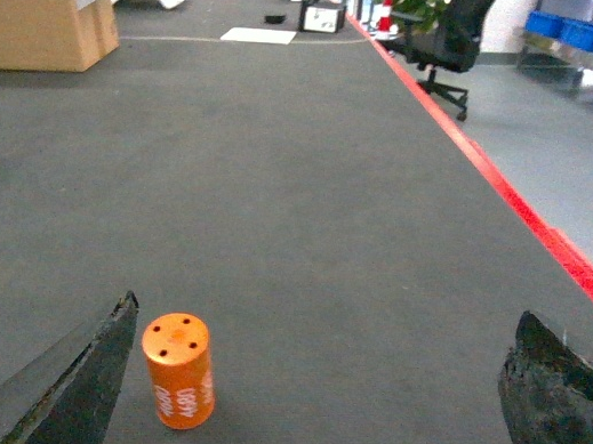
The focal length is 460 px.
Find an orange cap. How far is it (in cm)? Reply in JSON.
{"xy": [177, 339], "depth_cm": 31.6}
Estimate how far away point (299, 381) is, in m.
0.384
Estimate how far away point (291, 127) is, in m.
0.849
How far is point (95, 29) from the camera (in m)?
1.132
